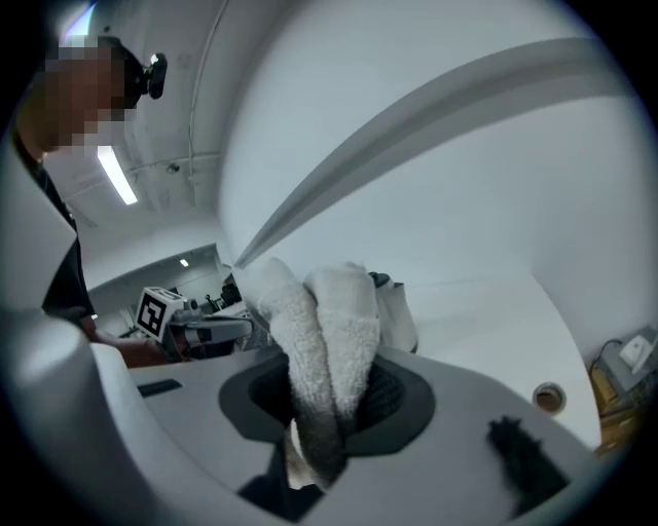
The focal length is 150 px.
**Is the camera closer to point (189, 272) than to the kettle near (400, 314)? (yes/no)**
no

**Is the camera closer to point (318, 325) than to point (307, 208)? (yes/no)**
yes

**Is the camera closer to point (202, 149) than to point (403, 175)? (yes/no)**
no

